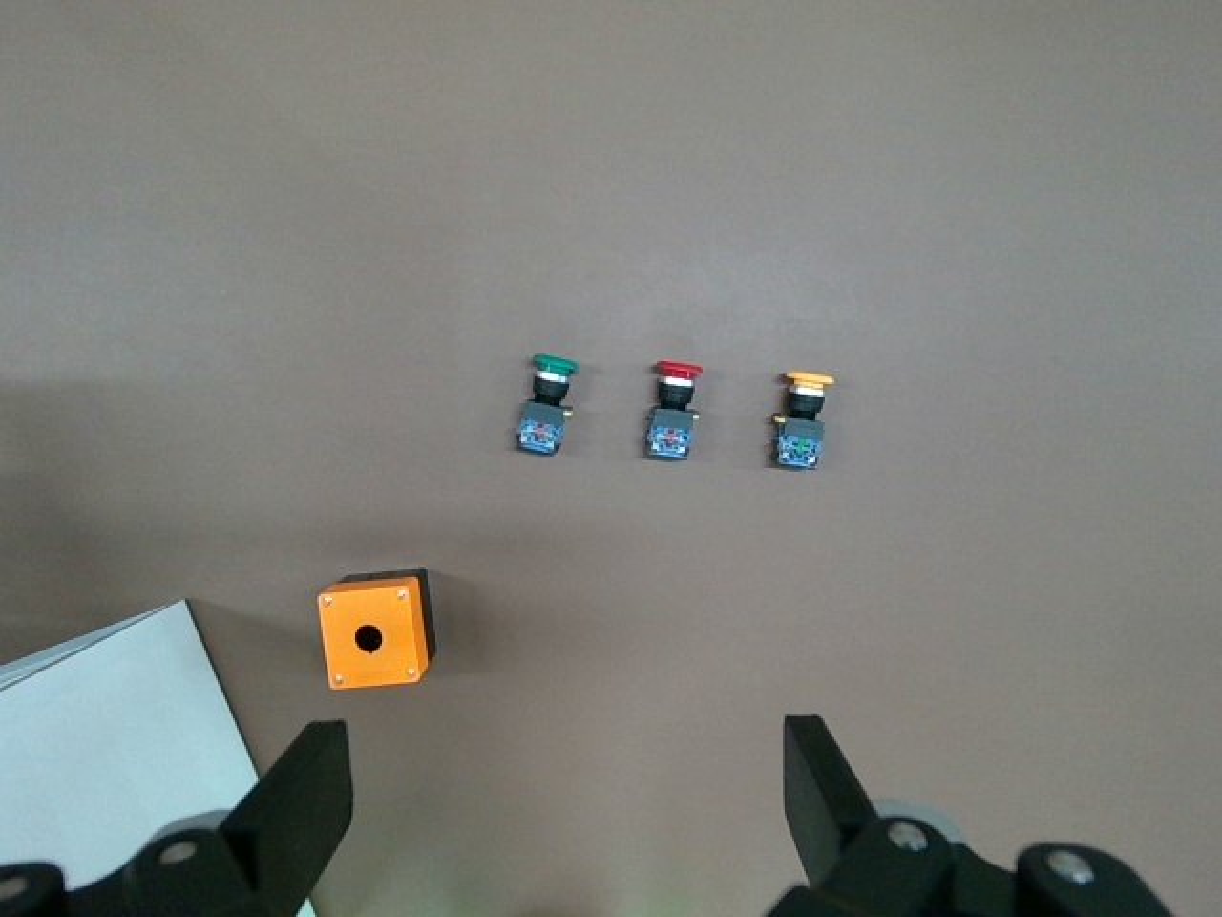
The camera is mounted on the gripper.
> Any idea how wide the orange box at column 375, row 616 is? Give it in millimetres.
84
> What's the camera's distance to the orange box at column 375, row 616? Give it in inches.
22.8
